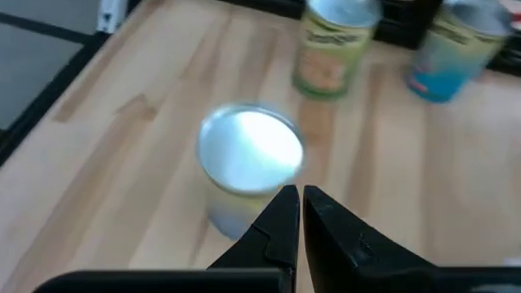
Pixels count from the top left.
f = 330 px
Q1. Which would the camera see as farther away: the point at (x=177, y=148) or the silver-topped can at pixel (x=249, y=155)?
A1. The point at (x=177, y=148), I'd say.

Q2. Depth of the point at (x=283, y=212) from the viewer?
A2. Maybe 0.084m.

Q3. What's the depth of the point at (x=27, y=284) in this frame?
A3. Roughly 0.241m from the viewpoint.

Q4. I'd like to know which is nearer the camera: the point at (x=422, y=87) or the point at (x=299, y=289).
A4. The nearer one is the point at (x=299, y=289).

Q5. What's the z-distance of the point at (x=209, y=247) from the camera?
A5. The depth is 0.263m.

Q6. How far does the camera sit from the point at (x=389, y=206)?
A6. It's 0.294m away.

